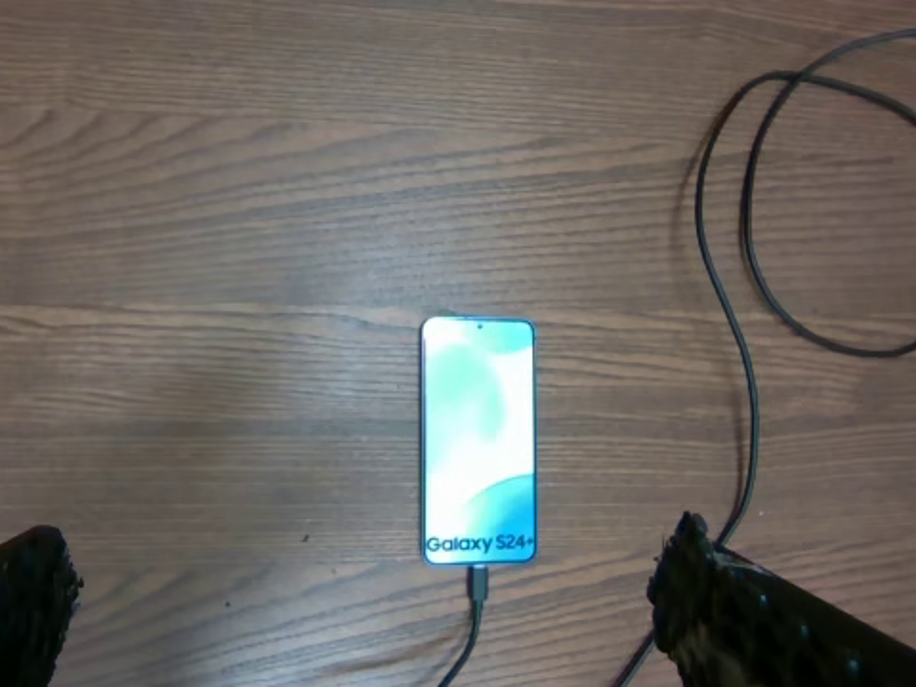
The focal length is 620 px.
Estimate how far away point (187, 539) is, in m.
0.38
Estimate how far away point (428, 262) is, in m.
0.41
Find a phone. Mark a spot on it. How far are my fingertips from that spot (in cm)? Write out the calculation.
Where the fingertips would meet: at (369, 564), depth ≈ 9.5 cm
Phone: at (478, 350), depth ≈ 40.1 cm
Forward = object depth − fingertip depth = 40.1 − 9.5 = 30.6 cm
Right of the fingertips ≈ 6.7 cm
Down from the fingertips ≈ -3.0 cm
Distance = √(forward² + right² + down²) = √(30.6² + 6.7² + (-3.0)²) = 31.5 cm
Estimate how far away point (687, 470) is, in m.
0.43
